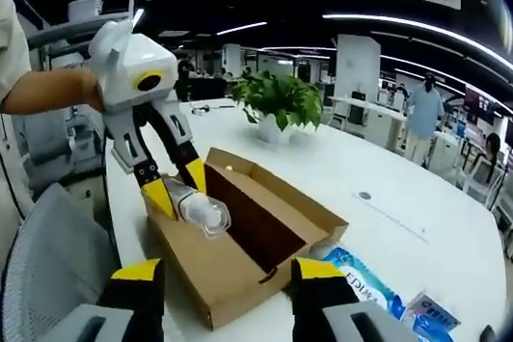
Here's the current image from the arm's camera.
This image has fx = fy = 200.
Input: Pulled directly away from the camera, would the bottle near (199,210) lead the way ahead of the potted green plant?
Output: no
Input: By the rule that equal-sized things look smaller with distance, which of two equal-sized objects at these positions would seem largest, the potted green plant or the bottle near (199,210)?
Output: the bottle
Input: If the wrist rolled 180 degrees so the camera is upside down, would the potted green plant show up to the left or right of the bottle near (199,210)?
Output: left
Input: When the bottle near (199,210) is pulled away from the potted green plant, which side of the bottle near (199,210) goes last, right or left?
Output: right
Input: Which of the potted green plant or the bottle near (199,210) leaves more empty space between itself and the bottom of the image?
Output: the potted green plant
